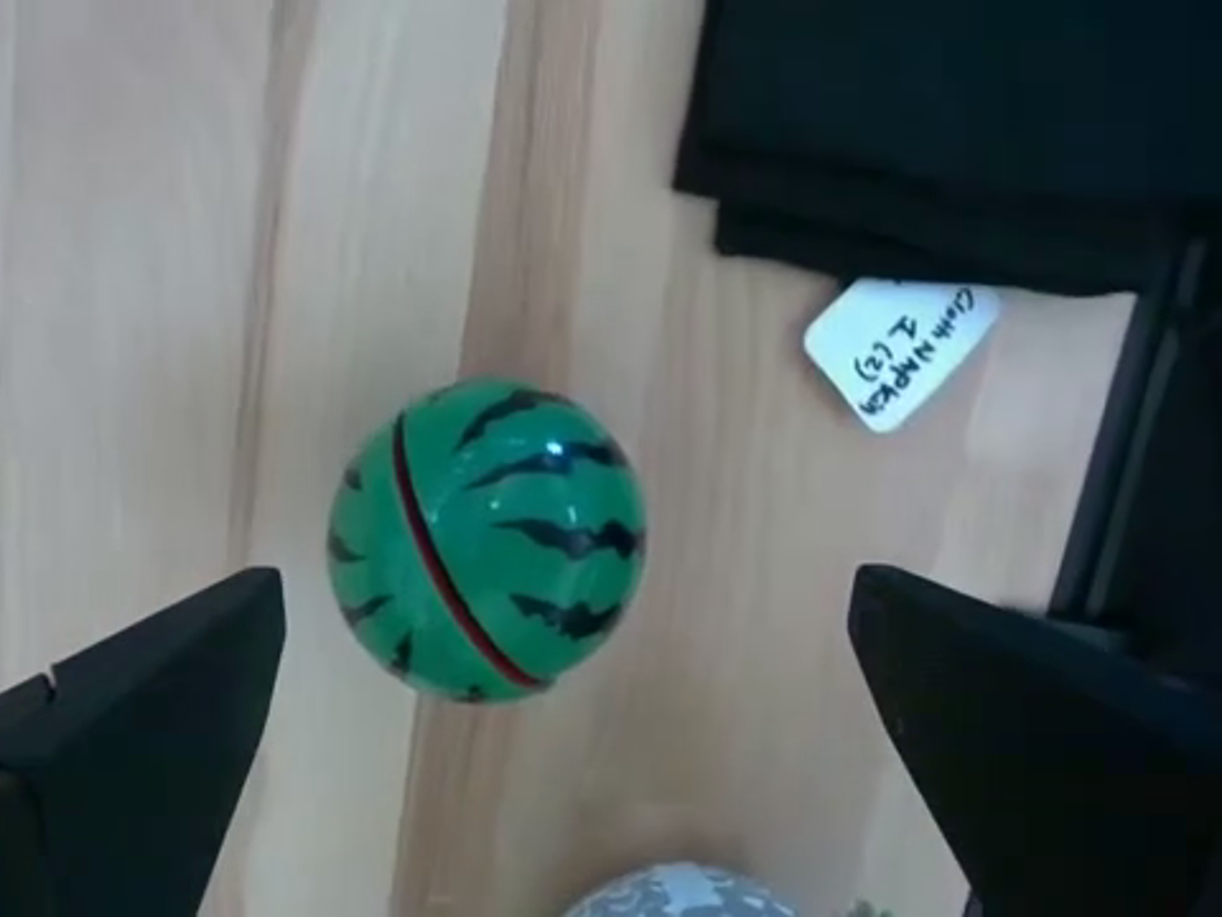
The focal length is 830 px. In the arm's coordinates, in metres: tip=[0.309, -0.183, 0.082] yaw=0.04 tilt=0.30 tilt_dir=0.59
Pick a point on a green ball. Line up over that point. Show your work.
Green ball: at (484, 513)
Where the gripper would land: (519, 552)
Gap right in the image ~ -0.005 m
Gap up in the image ~ 0.007 m
Image right, in the arm's axes = (cos(yaw), sin(yaw)) = (cos(0.04), sin(0.04)) = (0.999, 0.040)
Image up, in the arm's axes = (-sin(yaw), cos(yaw)) = (-0.040, 0.999)
Move = gap right * image right + gap up * image up = -0.005 * (0.999, 0.040) + 0.007 * (-0.040, 0.999) = (-0.005, 0.007) m
Target = tip + move = (0.309, -0.183) + (-0.005, 0.007) = (0.304, -0.176) m
Length of the move = sqrt((-0.005)**2 + 0.007**2) = 0.009 m
Lined up already (within 0.02 m)? 0.009 < 0.02, so yes
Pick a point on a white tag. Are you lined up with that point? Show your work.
White tag: at (897, 329)
Where the gripper would land: (519, 552)
Gap right in the image ~ 0.111 m
Gap up in the image ~ 0.034 m
Image right, in the arm's axes = (cos(yaw), sin(yaw)) = (cos(0.04), sin(0.04)) = (0.999, 0.040)
Image up, in the arm's axes = (-sin(yaw), cos(yaw)) = (-0.040, 0.999)
Move = gap right * image right + gap up * image up = 0.111 * (0.999, 0.040) + 0.034 * (-0.040, 0.999) = (0.110, 0.038) m
Target = tip + move = (0.309, -0.183) + (0.110, 0.038) = (0.419, -0.145) m
Length of the move = sqrt(0.110**2 + 0.038**2) = 0.116 m
Lined up (within 0.02 m)? 0.116 >= 0.02, so no
